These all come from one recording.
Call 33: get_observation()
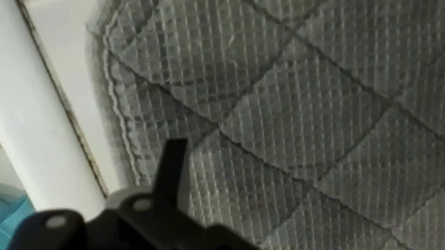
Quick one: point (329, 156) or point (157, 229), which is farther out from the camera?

Point (329, 156) lies farther out.

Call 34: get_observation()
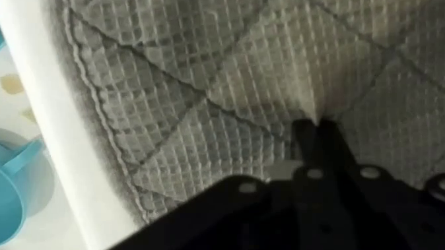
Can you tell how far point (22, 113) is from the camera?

Around 41.8 cm.

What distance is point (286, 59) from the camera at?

I'd say 15.7 cm.

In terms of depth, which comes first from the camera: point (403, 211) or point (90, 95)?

Point (403, 211) sits closer.

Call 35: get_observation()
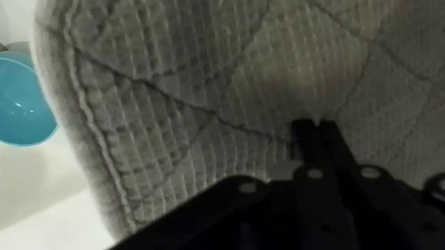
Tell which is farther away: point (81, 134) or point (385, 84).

It would be point (385, 84).

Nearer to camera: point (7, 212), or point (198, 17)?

The nearer one is point (198, 17).

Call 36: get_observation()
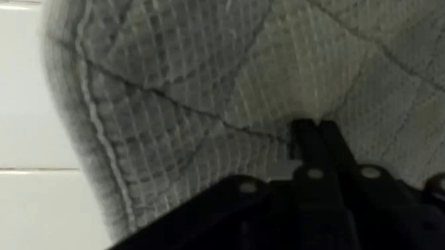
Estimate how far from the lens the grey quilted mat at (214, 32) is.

The camera is 14.1 cm from the grey quilted mat at (214, 32).

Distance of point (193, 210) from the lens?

11.2 cm, roughly.

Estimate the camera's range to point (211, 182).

The depth is 16.6 cm.

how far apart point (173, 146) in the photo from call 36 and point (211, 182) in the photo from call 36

Somewhere around 2.3 cm.

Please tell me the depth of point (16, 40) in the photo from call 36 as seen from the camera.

Its depth is about 28.8 cm.

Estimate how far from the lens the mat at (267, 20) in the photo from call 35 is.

Depth: 14.6 cm.

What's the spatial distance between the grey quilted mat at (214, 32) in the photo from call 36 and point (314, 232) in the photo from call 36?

That's roughly 6.9 cm.

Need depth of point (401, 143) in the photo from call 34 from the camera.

About 18.0 cm.

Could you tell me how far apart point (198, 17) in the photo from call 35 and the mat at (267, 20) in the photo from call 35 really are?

About 2.3 cm apart.

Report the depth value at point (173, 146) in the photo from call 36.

It's about 15.1 cm away.

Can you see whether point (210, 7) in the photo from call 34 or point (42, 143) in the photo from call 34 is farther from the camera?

It would be point (42, 143) in the photo from call 34.

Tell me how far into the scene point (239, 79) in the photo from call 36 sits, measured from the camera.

15.2 cm, roughly.

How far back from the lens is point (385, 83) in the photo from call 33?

Depth: 17.4 cm.

